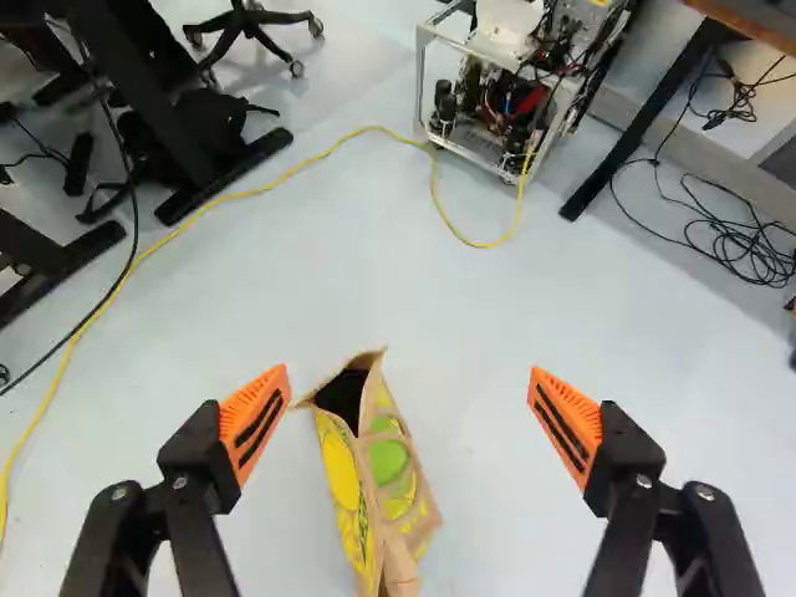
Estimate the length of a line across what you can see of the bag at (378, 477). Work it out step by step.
True span ≈ 21.7 cm
Edge pixels: (331, 493), (419, 464)
Span in pixels = sqrt((419 - 331)^2 + (493 - 464)^2) = 93 px
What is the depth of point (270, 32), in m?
1.58
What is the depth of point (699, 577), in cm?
8.1
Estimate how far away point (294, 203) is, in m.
1.10
